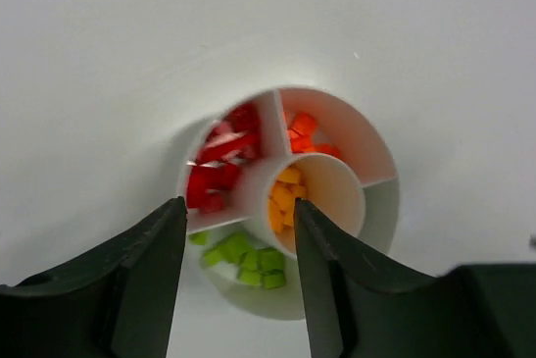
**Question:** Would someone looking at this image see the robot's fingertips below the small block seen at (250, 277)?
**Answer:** No.

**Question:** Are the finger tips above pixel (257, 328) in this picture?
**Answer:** Yes.

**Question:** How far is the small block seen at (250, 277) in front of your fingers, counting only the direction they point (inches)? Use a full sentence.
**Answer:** The approach-axis offset between the TCP and the small block seen at (250, 277) is 1.5 in.

